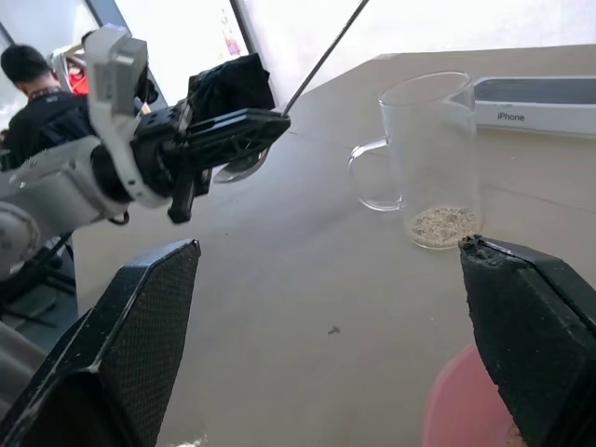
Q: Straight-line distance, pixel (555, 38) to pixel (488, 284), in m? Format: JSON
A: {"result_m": 0.897}
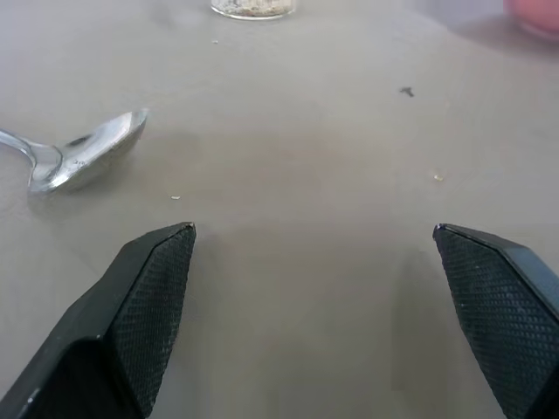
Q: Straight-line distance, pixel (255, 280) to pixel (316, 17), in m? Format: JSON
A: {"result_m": 0.185}
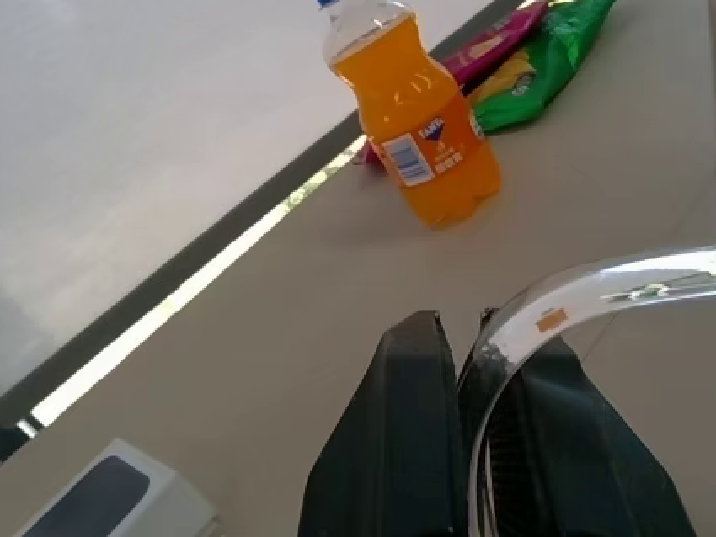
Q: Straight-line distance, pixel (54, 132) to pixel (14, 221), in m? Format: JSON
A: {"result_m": 0.093}
